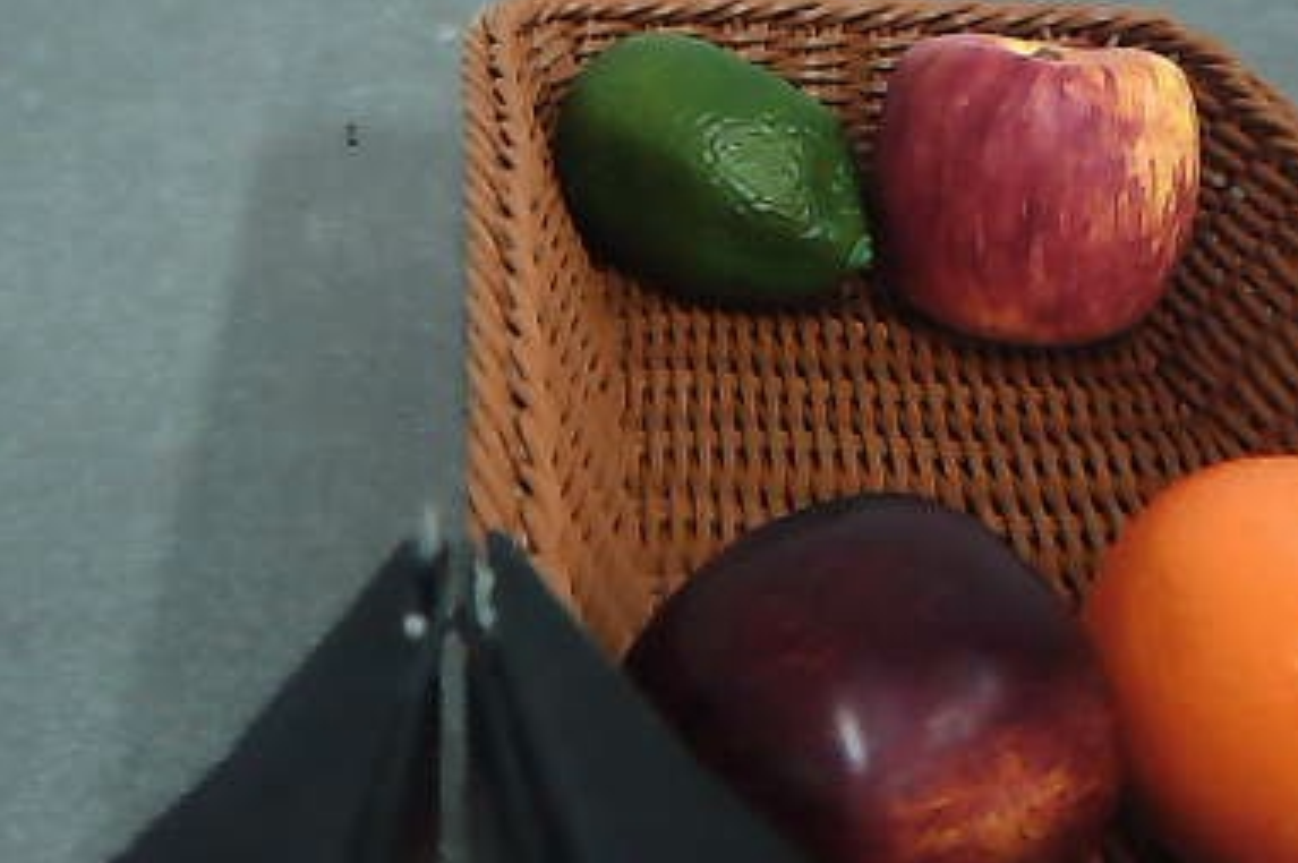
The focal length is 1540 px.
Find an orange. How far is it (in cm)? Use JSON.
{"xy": [1296, 620], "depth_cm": 21.4}
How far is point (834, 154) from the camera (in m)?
0.359
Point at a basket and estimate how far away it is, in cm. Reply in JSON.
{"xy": [647, 426], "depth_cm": 33.7}
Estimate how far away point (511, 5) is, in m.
0.401
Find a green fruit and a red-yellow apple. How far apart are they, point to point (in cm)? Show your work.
Green fruit: pixel (708, 171), depth ≈ 35.4 cm
Red-yellow apple: pixel (1041, 164), depth ≈ 33.1 cm
Offset across the image ≈ 6.7 cm
Depth offset = 35.4 - 33.1 = 2.3 cm
Straight-line distance = √(offset across the image² + depth offset²) = √(6.7² + 2.3²) = 7.1 cm
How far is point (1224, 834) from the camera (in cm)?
21.5
